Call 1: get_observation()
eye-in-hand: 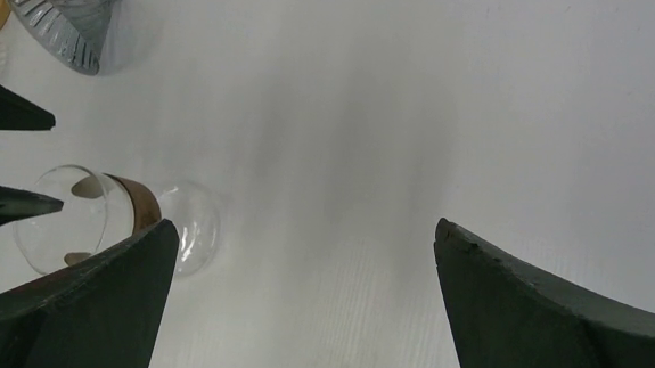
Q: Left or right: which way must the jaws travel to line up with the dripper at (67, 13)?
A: left
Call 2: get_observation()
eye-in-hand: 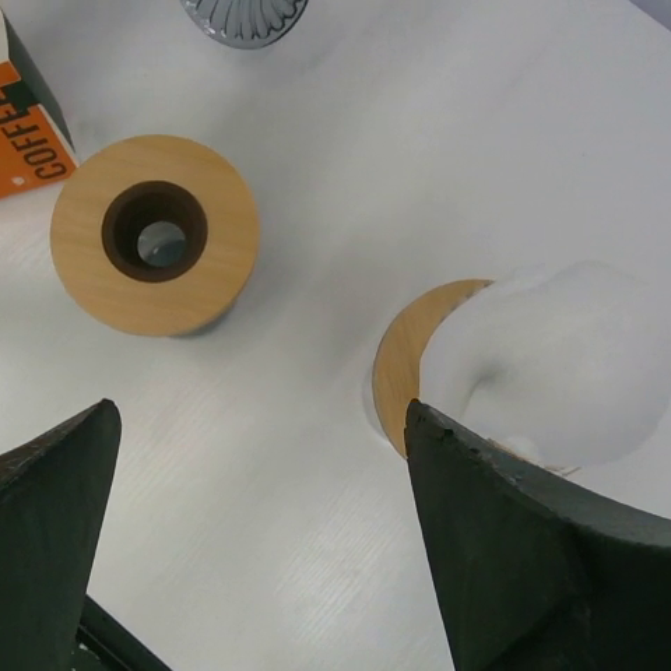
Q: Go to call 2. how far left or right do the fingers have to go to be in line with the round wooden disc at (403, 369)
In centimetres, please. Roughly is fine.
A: right 7
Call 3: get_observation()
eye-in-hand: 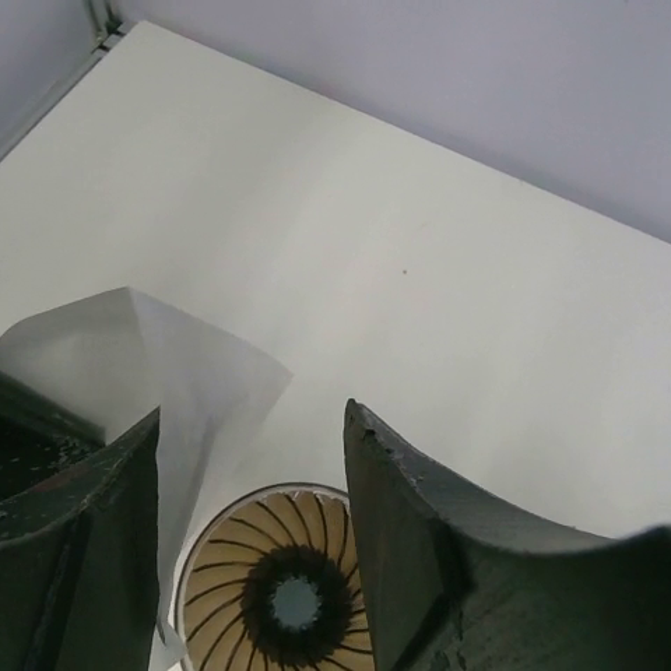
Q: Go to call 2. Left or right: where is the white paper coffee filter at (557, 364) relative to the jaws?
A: right
